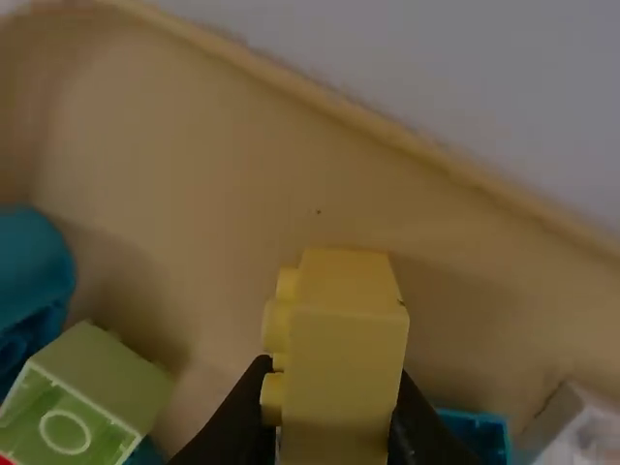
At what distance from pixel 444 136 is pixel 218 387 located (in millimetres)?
98

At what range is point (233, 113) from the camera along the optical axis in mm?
95

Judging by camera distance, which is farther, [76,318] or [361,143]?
[76,318]

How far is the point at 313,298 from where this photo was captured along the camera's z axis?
0.215 ft

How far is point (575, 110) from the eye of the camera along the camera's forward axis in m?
0.088

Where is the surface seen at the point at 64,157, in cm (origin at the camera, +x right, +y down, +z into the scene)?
(-6.9, -2.1, 10.2)

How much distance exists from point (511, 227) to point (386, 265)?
0.115 feet

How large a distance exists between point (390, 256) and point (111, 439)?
0.295 ft

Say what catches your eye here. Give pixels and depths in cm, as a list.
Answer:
- yellow block [348,350]: 6.2 cm

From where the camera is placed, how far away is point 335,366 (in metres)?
0.062

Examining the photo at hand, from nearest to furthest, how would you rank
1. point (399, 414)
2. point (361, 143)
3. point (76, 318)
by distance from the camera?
point (399, 414), point (361, 143), point (76, 318)

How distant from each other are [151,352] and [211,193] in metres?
0.055

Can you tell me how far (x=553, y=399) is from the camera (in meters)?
0.106

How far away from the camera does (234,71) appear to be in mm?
92

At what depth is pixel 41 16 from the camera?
90 mm

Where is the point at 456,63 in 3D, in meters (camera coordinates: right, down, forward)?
(0.032, -0.040, 0.087)

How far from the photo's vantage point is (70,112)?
0.098 metres

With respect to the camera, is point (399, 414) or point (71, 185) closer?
point (399, 414)
